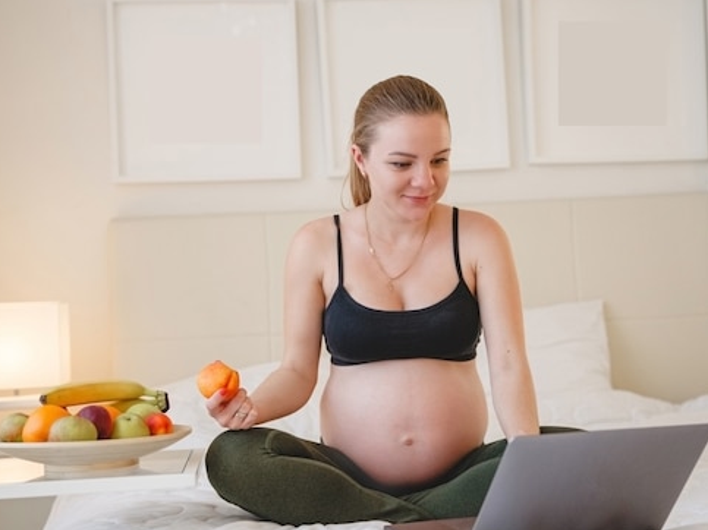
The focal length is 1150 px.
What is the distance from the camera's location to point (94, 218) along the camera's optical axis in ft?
13.7

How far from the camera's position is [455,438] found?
7.79ft

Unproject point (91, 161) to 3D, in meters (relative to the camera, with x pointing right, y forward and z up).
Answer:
(-0.95, 4.18, 0.38)

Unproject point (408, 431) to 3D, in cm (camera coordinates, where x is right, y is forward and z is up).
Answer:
(11, 236, -34)

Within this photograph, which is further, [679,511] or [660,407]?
[660,407]

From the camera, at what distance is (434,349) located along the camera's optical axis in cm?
239

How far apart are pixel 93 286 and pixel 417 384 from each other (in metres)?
2.09

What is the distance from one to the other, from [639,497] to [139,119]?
2.78 metres

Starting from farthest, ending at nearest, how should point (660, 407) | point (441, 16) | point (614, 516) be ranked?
point (441, 16), point (660, 407), point (614, 516)

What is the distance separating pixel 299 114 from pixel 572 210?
1068 mm

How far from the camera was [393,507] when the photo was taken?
2.15m

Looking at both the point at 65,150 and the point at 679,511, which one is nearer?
the point at 679,511

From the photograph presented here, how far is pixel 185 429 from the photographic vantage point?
2330mm

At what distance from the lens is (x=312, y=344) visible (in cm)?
254

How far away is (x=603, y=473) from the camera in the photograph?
1782 mm

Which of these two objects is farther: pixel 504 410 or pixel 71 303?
pixel 71 303

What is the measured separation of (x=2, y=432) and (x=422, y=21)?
101 inches

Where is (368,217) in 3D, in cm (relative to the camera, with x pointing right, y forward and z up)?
(3, 258, 11)

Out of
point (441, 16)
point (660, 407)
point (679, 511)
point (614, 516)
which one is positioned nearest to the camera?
point (614, 516)

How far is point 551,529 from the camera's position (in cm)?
182

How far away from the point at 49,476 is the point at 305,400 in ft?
1.92

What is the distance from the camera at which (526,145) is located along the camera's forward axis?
4364 mm

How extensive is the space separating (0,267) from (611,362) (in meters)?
2.25
